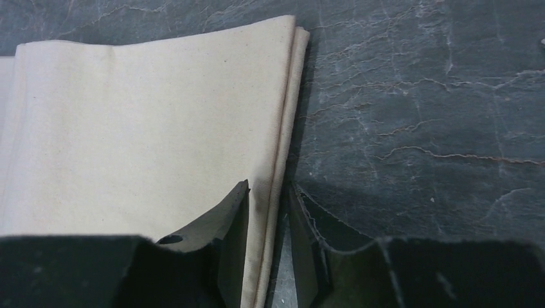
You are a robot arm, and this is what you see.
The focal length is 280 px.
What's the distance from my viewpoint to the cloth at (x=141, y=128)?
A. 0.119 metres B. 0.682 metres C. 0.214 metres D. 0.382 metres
C. 0.214 metres
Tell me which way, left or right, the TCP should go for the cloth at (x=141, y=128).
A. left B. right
A. left
